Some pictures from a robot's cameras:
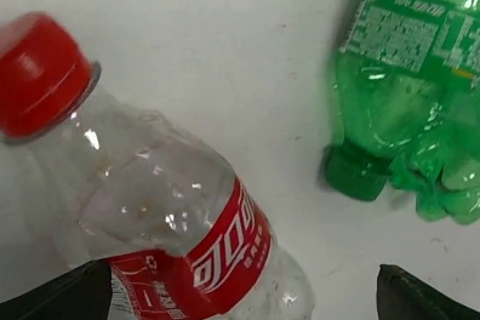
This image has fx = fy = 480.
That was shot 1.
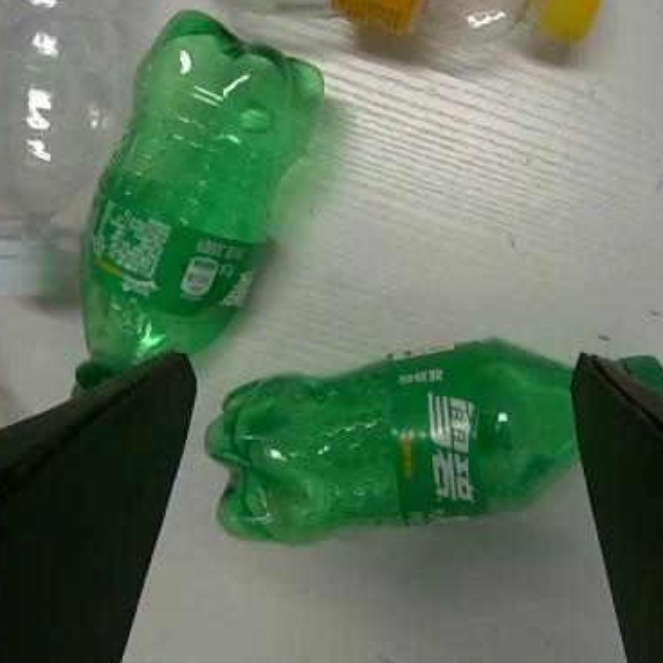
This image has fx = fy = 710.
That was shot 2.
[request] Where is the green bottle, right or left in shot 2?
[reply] right
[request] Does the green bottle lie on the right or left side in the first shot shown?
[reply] right
